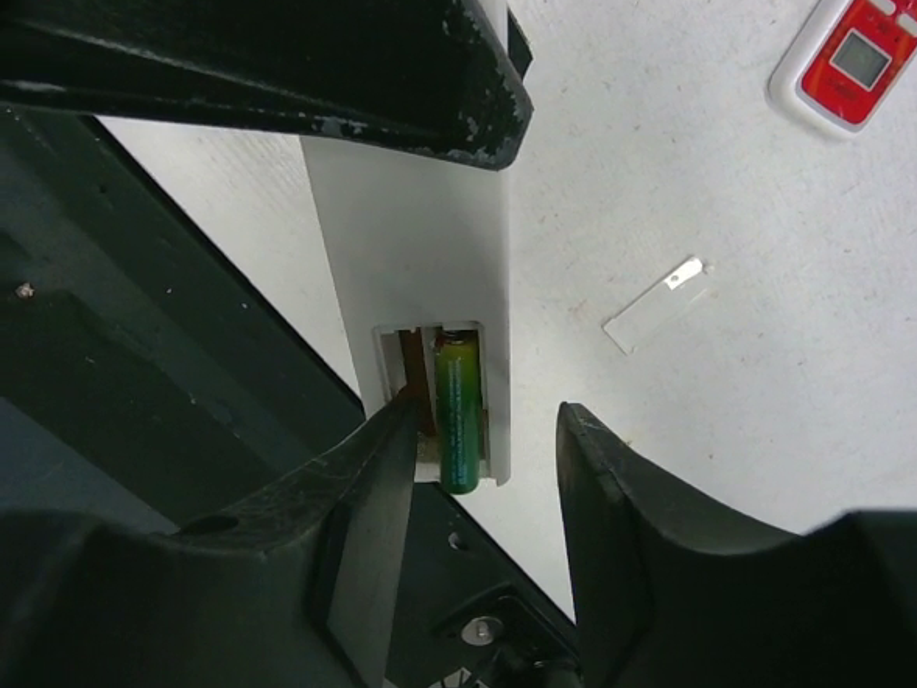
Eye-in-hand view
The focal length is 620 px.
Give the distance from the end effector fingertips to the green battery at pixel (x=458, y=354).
About 21 mm.
